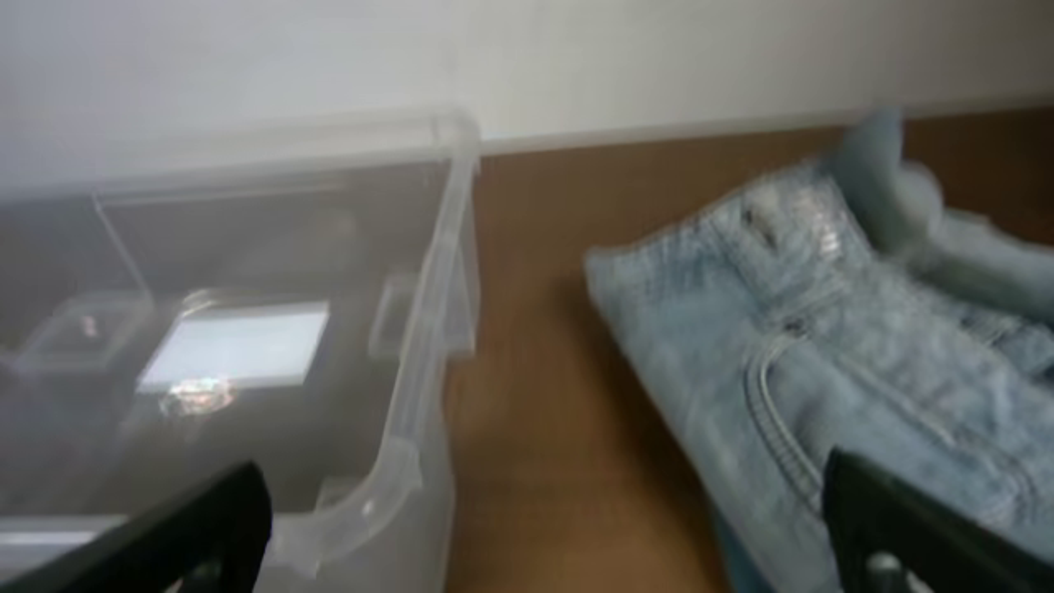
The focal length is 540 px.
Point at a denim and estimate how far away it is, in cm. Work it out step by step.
Pixel: (799, 353)
Opposite edges: (701, 477), (982, 310)
Size in pixels = √((982 - 701)² + (477 - 310)²) = 327 px
Real size ≈ 14.7 cm
Distance from the camera = focal length · real size / size in pixels = 540 · 14.7 / 327 = 24.3 cm
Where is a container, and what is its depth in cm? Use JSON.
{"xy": [239, 277], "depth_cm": 43.0}
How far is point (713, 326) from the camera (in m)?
0.262
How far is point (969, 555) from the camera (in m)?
0.061
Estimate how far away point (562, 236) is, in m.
0.457
